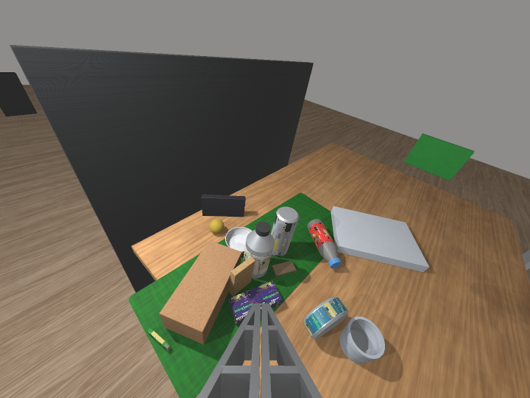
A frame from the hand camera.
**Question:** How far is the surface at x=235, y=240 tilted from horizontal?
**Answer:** about 2°

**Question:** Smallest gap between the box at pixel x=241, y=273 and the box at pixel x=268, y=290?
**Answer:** about 0.01 m

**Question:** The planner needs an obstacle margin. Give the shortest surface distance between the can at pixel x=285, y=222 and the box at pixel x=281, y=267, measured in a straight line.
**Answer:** about 0.02 m

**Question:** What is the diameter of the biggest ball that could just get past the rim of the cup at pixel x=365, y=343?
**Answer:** about 0.06 m

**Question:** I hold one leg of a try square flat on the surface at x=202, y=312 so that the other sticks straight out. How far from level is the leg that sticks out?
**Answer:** about 90°

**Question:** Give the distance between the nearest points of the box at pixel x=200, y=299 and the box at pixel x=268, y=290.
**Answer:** about 0.01 m

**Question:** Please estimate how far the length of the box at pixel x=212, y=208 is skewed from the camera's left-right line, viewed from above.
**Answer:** about 6°

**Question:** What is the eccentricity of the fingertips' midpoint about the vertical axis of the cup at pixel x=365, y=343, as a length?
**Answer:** about 0.24 m

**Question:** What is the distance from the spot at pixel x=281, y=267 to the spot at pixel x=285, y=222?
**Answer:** about 0.13 m

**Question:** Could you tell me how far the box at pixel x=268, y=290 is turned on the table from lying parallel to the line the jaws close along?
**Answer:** about 27°

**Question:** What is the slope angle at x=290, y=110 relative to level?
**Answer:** about 90°

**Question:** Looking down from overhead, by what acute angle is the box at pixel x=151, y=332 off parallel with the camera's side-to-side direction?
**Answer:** about 30°

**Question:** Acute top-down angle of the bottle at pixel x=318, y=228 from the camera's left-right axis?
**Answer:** about 78°

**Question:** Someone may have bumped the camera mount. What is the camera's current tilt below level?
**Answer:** about 39°

